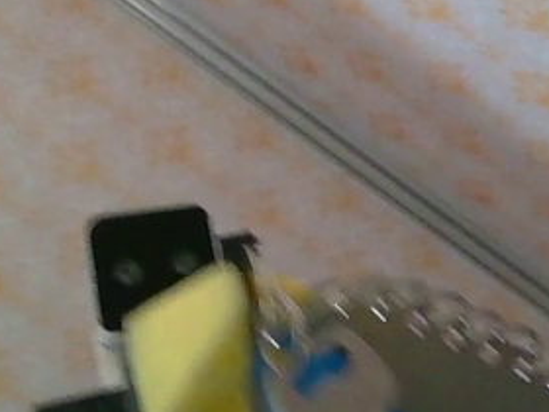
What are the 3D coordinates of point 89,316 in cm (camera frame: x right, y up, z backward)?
(-17.9, -10.9, -81.0)

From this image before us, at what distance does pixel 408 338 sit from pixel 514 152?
0.614 metres

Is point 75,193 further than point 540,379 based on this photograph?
Yes

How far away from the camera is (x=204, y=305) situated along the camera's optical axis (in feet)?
0.570

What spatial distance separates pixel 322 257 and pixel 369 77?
0.220 m

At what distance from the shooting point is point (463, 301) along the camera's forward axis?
909 millimetres

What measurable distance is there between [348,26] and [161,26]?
24.4cm

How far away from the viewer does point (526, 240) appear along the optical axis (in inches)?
33.97

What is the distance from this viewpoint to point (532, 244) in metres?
0.862

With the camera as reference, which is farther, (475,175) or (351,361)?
(475,175)

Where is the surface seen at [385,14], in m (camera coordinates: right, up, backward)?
(0.099, 0.172, -0.677)

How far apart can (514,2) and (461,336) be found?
1.544ft

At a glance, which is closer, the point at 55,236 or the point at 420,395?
the point at 420,395

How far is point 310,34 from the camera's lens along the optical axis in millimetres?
776

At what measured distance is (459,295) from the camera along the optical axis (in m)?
0.909

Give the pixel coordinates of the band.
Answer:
(471,336)

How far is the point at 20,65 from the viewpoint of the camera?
84.8 cm

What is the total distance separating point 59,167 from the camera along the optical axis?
2.740ft
